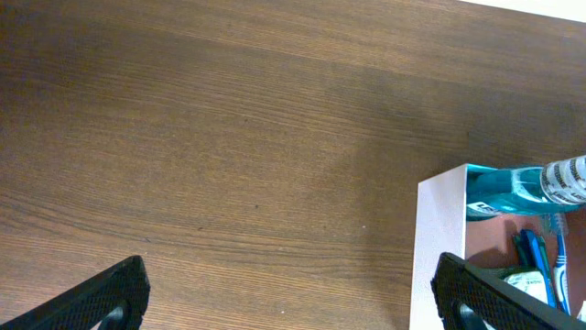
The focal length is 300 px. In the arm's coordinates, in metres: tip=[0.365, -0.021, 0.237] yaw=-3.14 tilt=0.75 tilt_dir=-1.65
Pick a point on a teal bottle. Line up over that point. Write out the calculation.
Teal bottle: at (532, 191)
Where the gripper would land: (276, 259)
Error right in the picture: about 0.195 m
Error up in the picture: about 0.054 m
Picture right, in the arm's axes = (cos(yaw), sin(yaw)) = (cos(-3.14), sin(-3.14)) = (-1.000, -0.002)
Picture up, in the arm's axes = (-sin(yaw), cos(yaw)) = (0.002, -1.000)
Move = error right * picture right + error up * picture up = 0.195 * (-1.000, -0.002) + 0.054 * (0.002, -1.000) = (-0.195, -0.054) m
New position = tip + move = (0.365, -0.021) + (-0.195, -0.054) = (0.170, -0.075) m
Length of the move = sqrt((-0.195)^2 + (-0.054)^2) = 0.202 m
Lined up before the move (within 0.02 m)? 0.202 >= 0.02, so no
